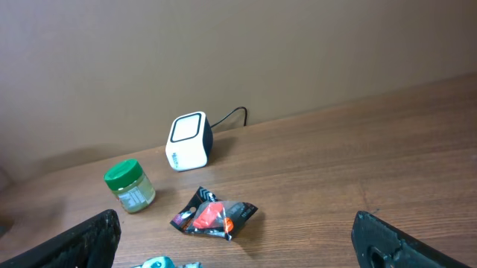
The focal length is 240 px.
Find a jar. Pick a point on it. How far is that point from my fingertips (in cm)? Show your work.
Where the fingertips would meet: at (235, 222), depth ≈ 9.5 cm
Jar: at (127, 179), depth ≈ 42.6 cm
Ahead = object depth − fingertip depth = 42.6 − 9.5 = 33.1 cm
Right of the fingertips ≈ -19.3 cm
Down from the fingertips ≈ 4.7 cm
Straight-line distance = √(ahead² + right² + down²) = √(33.1² + (-19.3)² + 4.7²) = 38.6 cm
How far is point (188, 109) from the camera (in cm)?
65.8
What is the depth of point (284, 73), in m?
0.58
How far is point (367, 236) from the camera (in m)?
0.08
